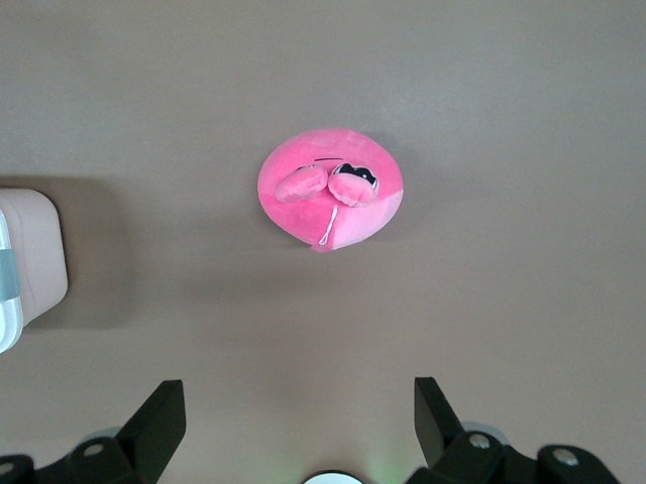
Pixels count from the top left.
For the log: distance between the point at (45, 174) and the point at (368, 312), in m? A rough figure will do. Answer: 0.56 m
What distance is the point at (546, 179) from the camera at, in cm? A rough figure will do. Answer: 58 cm from the camera.
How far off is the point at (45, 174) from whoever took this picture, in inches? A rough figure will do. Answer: I'd estimate 24 in.
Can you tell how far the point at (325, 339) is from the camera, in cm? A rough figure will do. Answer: Around 66 cm.
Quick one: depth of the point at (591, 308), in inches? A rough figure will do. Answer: That's 24 in.
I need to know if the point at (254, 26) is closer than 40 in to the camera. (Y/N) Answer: Y.
